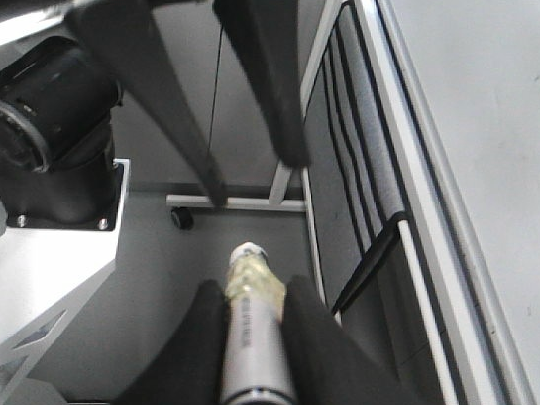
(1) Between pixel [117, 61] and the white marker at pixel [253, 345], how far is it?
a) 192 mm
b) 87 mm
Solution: b
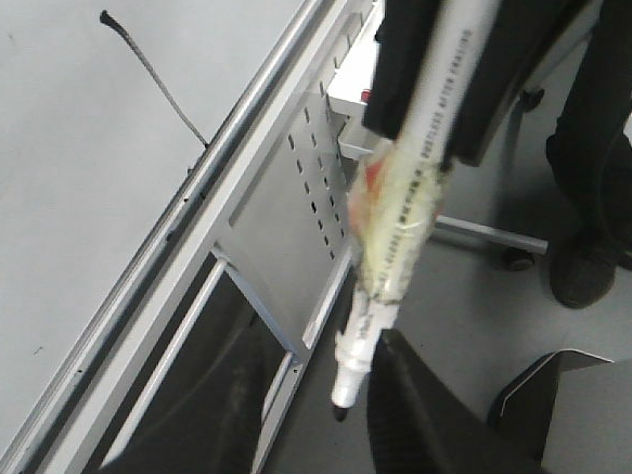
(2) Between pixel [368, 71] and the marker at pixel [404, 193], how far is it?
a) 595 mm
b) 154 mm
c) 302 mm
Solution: a
